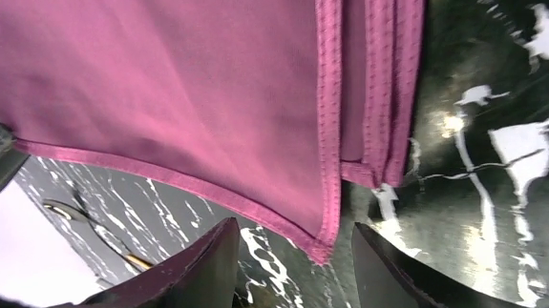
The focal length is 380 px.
lateral move to align with the fabric near column 195, row 71 = left by 4 cm
remaining end effector advance to the fabric near column 195, row 71 = 5 cm
